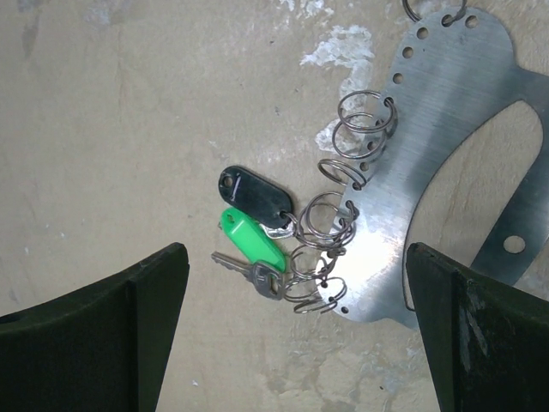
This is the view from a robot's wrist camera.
Q1. Identify whether the black tag at pixel 255,193 is left or right of the gripper in the image.
A1. Left

Q2. Find the left/right offset of the key at pixel 266,279 relative to the tips of the gripper. Measure in cm.
A2. Left by 1.9 centimetres

Q3. Is the gripper going to be short of the black tag at pixel 255,193 even after moving 3.4 centimetres in the direction it points? Write 1 for yes and 0 for no.
A3. 1

